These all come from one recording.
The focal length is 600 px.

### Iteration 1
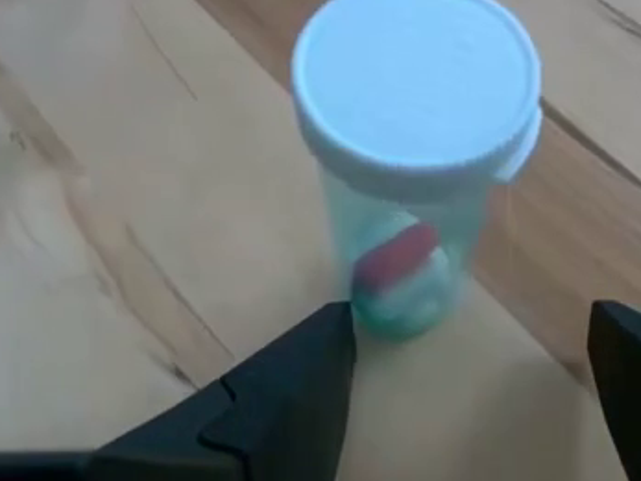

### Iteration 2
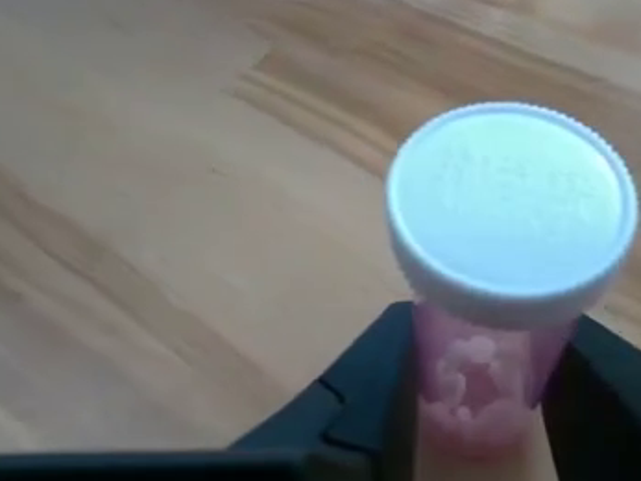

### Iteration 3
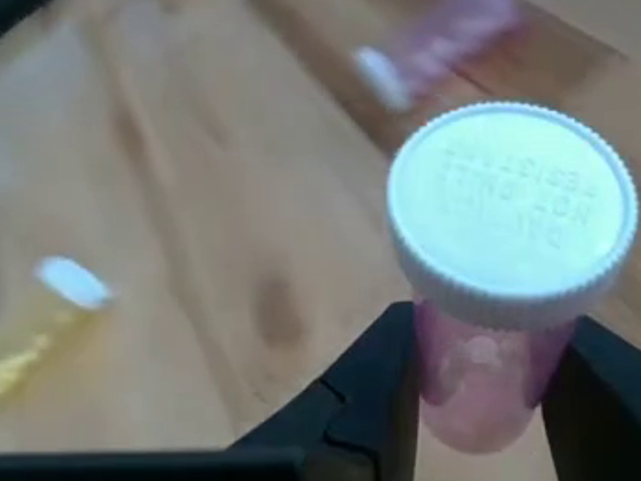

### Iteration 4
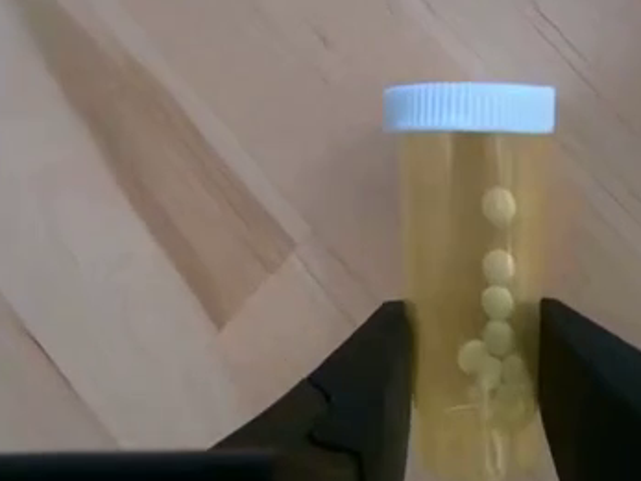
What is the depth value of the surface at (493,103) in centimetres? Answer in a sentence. It's about 8.4 cm away.
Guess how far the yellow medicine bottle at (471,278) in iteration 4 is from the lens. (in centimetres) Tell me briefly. Roughly 9.2 cm from the viewpoint.
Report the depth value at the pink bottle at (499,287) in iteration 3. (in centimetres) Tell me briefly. Close to 5.6 cm.
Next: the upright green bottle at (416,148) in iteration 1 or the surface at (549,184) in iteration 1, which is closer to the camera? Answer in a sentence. The upright green bottle at (416,148) in iteration 1 is in front.
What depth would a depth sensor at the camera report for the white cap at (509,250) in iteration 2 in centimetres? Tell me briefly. Estimated at 5.7 cm.
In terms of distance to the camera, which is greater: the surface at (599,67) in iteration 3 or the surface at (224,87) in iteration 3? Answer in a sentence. The surface at (224,87) in iteration 3 is further away.
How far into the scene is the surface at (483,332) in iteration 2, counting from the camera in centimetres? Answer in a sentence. The depth is 6.5 cm.
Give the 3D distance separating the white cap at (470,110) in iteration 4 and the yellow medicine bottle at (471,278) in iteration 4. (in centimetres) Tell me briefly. Close to 2.6 cm.
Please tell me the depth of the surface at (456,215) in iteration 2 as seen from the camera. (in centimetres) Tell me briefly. Estimated at 6.1 cm.
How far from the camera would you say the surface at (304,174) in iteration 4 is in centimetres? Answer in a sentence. It's about 10.8 cm away.
